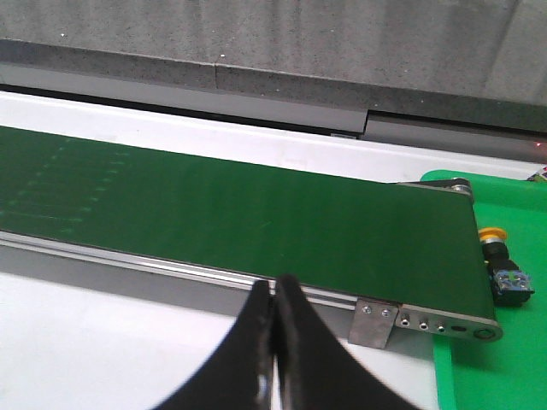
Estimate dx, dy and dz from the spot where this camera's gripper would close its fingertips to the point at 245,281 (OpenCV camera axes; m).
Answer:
(-0.025, 0.043, 0.250)

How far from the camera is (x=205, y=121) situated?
65.6 cm

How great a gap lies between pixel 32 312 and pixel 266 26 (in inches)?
20.75

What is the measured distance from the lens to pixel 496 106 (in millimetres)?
543

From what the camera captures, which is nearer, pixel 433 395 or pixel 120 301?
pixel 433 395

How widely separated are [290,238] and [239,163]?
0.120 m

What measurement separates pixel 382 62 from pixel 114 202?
41.5 centimetres

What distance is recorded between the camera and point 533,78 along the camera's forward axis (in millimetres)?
585

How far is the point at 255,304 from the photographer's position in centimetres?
9.6

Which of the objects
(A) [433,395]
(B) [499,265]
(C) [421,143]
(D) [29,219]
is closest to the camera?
(A) [433,395]

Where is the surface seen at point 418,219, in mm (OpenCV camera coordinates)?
(145, 24, 415)

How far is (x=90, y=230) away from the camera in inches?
15.40

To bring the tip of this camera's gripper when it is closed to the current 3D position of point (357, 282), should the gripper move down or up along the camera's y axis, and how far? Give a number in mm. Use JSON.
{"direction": "down", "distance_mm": 42}

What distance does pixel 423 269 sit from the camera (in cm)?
37.0

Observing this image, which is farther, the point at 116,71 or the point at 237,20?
the point at 237,20

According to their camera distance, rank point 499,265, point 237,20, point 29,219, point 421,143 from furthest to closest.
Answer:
point 237,20
point 421,143
point 499,265
point 29,219

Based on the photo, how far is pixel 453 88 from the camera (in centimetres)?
55.6

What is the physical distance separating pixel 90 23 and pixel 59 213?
0.405 m

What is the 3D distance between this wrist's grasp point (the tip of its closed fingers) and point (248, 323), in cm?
3.1

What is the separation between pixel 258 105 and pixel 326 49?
0.433 feet

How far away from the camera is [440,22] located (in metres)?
0.729

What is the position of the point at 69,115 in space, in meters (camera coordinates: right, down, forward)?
(-0.311, -0.123, 0.656)

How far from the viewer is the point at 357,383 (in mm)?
66

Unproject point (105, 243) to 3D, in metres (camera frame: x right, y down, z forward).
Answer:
(-0.148, 0.044, 0.380)

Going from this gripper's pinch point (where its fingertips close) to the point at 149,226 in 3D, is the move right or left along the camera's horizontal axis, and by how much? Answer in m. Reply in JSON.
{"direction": "left", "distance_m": 0.117}

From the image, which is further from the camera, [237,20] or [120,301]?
[237,20]

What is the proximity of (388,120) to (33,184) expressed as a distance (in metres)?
0.459
